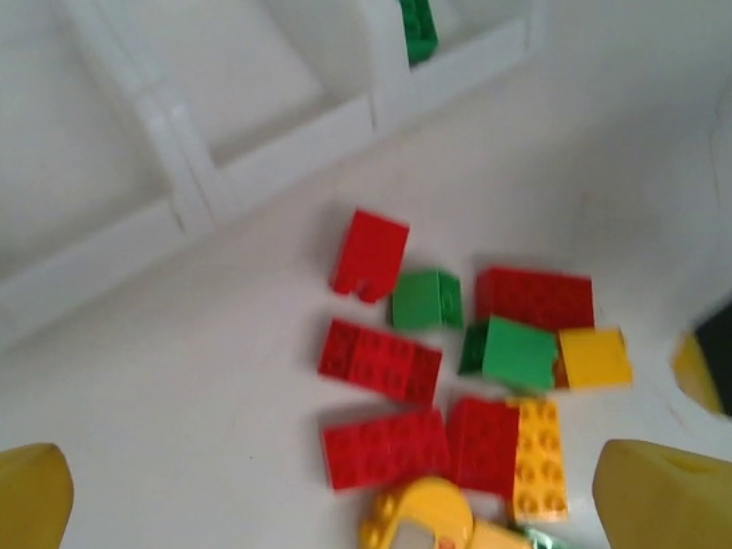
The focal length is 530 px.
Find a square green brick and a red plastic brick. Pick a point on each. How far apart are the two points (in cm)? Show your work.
Square green brick: pixel (426, 295), depth ≈ 28.3 cm
Red plastic brick: pixel (404, 448), depth ≈ 26.8 cm
Difference across the image ≈ 7.9 cm
Depth difference = 28.3 - 26.8 = 1.5 cm
Distance = sqrt(difference across the image^2 + depth difference^2) = sqrt(7.9^2 + 1.5^2) = 8.0 cm
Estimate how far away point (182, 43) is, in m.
0.327
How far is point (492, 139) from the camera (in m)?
0.348
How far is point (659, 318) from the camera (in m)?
0.333
